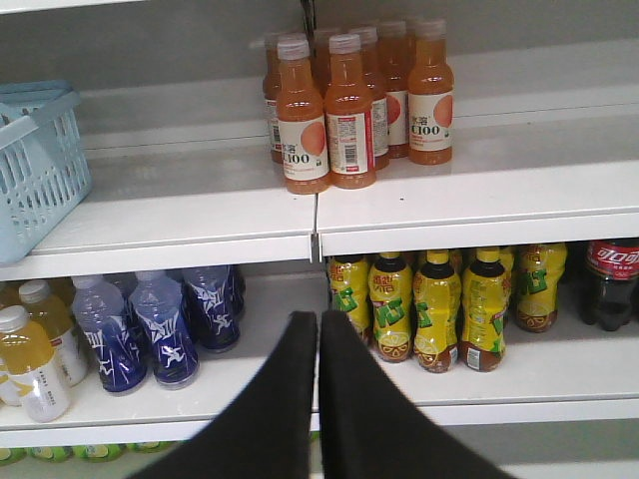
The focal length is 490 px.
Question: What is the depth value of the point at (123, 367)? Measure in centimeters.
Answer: Roughly 77.4 centimeters.

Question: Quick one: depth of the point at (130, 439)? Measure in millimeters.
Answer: Estimated at 749 millimeters.

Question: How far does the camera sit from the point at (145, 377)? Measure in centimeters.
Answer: It's 81.6 centimeters away.

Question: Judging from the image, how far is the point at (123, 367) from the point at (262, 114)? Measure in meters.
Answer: It's about 0.478 meters.

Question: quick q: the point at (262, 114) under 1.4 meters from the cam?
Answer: yes

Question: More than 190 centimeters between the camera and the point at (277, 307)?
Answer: no

